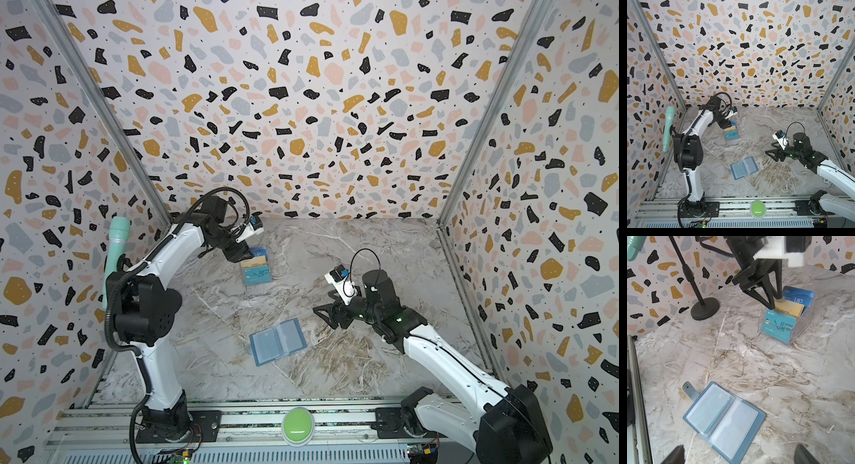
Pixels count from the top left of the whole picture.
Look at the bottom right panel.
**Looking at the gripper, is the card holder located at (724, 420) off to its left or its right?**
Left.

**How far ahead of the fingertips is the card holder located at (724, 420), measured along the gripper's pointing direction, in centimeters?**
16.3 centimeters.

